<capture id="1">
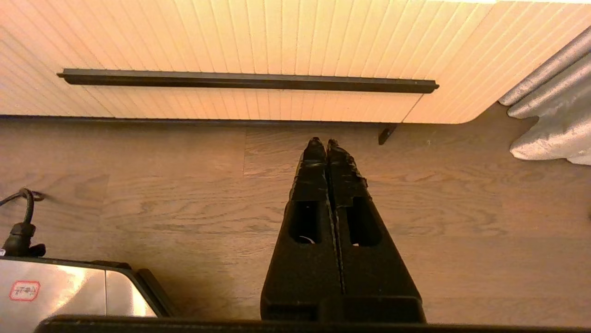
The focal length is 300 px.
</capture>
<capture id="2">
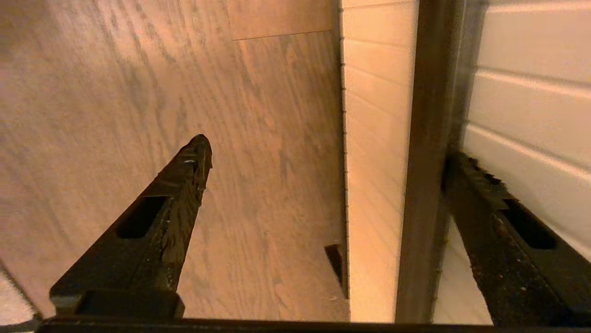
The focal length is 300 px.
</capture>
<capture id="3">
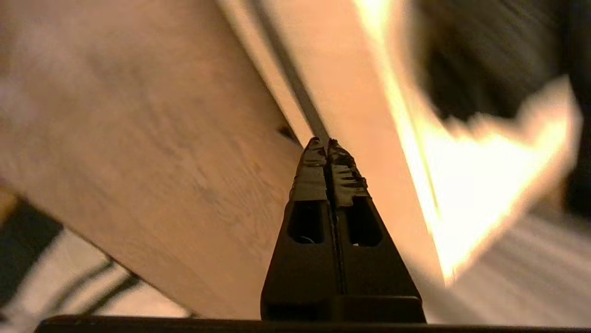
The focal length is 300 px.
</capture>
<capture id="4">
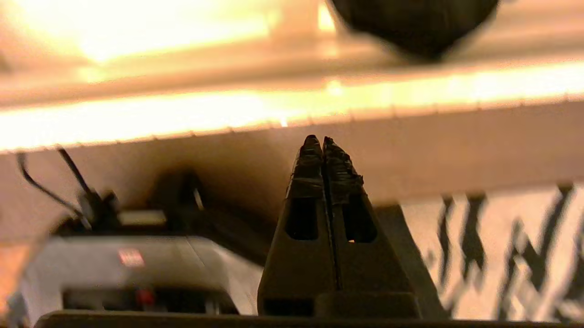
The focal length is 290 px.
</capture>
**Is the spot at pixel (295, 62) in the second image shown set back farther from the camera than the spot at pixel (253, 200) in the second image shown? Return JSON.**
{"value": false}

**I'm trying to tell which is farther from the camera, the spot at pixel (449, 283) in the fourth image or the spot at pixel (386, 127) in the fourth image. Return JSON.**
{"value": "spot at pixel (449, 283) in the fourth image"}

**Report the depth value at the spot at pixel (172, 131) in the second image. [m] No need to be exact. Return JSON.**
{"value_m": 0.37}

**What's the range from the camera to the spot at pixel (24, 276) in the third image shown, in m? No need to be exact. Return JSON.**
{"value_m": 0.53}

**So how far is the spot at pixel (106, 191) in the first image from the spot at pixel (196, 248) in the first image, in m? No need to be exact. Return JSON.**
{"value_m": 0.27}

